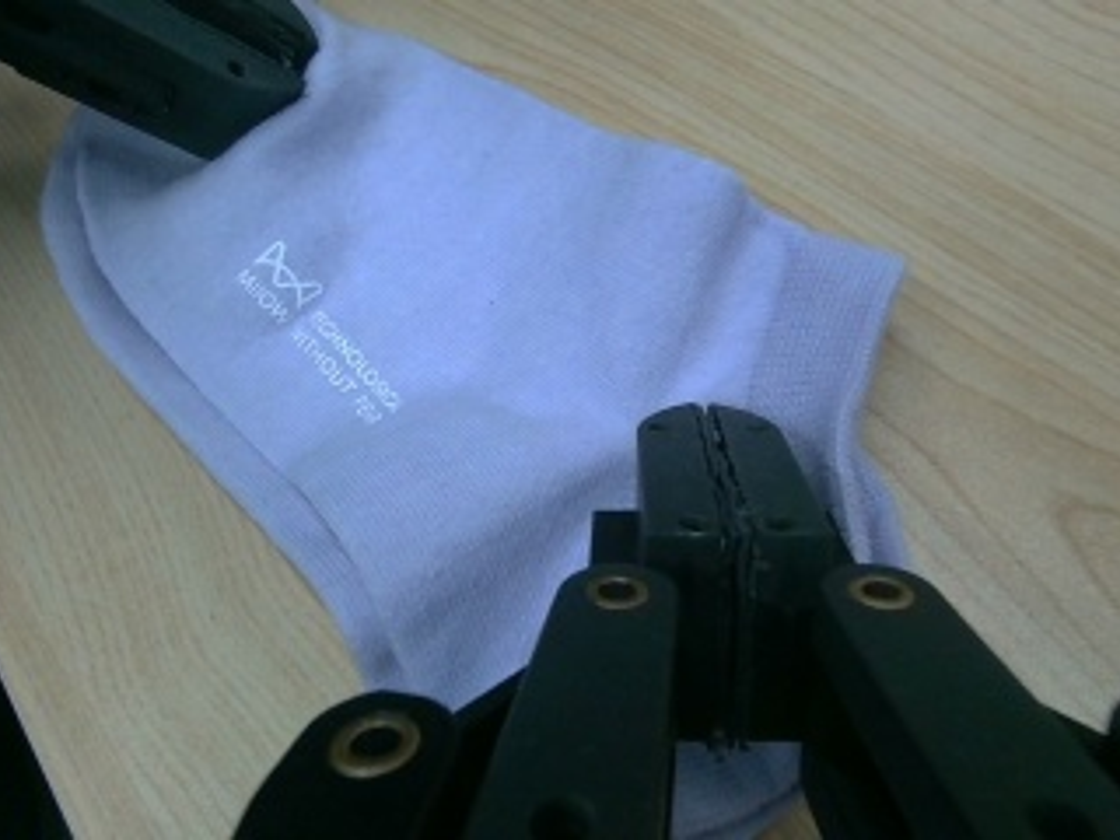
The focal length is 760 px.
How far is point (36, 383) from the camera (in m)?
0.142
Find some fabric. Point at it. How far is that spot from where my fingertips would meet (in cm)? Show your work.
Where the fingertips would meet: at (696, 463), depth ≈ 11.2 cm
Fabric: at (404, 302), depth ≈ 12.2 cm
Ahead = object depth - fingertip depth = 12.2 - 11.2 = 1.0 cm
Right of the fingertips ≈ -4.6 cm
Down from the fingertips ≈ -2.5 cm
Distance = sqrt(ahead^2 + right^2 + down^2) = sqrt(1.0^2 + (-4.6)^2 + (-2.5)^2) = 5.3 cm
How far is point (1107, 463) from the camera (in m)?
0.111
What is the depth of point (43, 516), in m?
0.130
